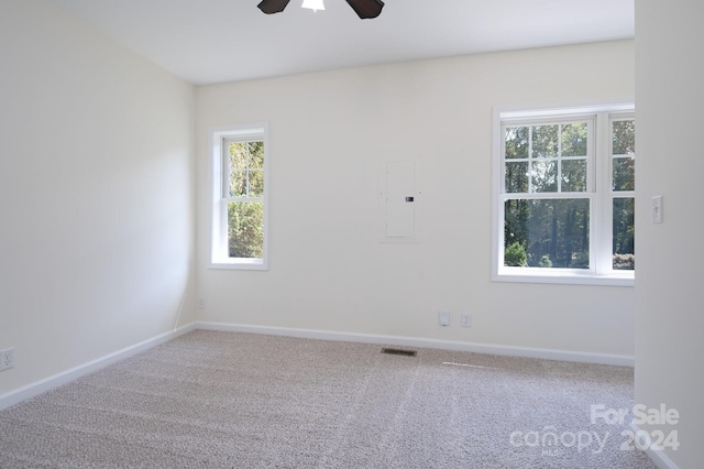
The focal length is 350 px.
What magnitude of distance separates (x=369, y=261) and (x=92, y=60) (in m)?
2.76

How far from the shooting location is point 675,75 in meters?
1.49

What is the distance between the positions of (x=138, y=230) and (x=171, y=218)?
1.35 ft

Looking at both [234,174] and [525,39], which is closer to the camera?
[525,39]

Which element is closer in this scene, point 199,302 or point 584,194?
point 584,194

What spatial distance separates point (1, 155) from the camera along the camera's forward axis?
208cm

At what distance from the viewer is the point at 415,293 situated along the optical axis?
324cm

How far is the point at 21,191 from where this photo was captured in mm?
2184

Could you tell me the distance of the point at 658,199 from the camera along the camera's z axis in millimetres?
1599

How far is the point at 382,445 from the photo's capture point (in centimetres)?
178

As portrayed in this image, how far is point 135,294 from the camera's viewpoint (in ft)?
10.1

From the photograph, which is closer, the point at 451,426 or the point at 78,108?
the point at 451,426

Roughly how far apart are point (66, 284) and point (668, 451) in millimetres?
3626

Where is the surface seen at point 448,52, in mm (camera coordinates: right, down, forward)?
(837, -1582, 3014)

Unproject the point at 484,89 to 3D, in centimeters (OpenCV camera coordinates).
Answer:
(117, -128, 306)

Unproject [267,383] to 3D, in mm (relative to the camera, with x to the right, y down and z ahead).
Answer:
(-600, 1063, 2473)

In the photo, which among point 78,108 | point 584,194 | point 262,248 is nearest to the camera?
point 78,108

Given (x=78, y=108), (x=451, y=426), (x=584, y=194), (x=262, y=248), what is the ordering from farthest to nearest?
(x=262, y=248) > (x=584, y=194) > (x=78, y=108) > (x=451, y=426)

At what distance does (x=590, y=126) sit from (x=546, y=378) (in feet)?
7.03

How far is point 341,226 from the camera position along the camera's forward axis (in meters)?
3.41

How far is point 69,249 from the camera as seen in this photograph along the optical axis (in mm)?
2488

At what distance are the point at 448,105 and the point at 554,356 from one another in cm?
237

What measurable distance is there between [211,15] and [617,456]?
362 cm
